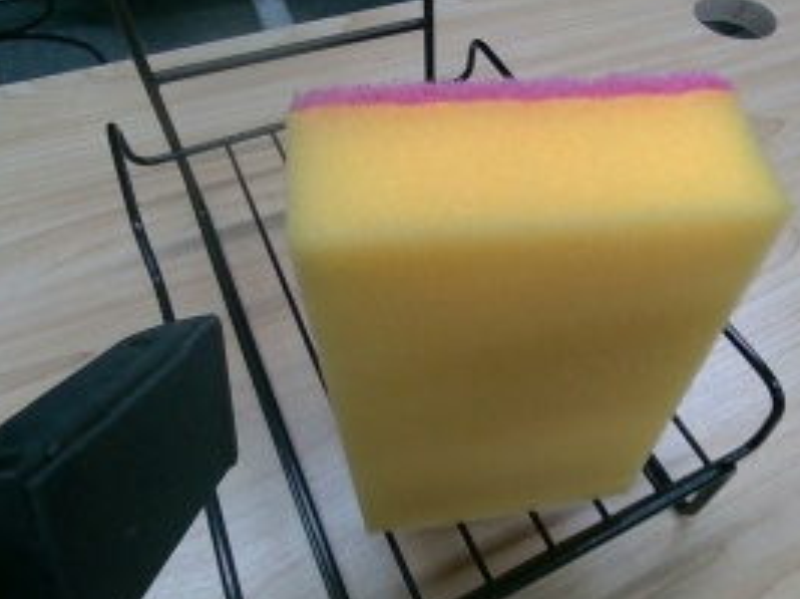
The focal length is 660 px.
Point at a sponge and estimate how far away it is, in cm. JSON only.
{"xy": [539, 218], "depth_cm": 8.7}
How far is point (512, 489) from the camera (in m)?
0.155
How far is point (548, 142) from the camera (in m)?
0.093
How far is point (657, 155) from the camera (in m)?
0.093
